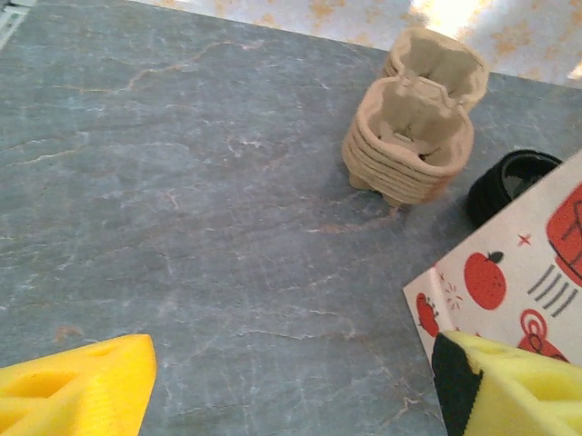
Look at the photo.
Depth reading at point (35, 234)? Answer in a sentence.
Along the camera's viewing axis, point (35, 234) is 30.2 centimetres out.
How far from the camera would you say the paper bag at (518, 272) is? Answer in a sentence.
In camera coordinates, the paper bag at (518, 272) has a depth of 20.0 centimetres.
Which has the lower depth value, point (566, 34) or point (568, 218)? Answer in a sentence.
Weighing point (566, 34) against point (568, 218) for camera distance, the nearer is point (568, 218).
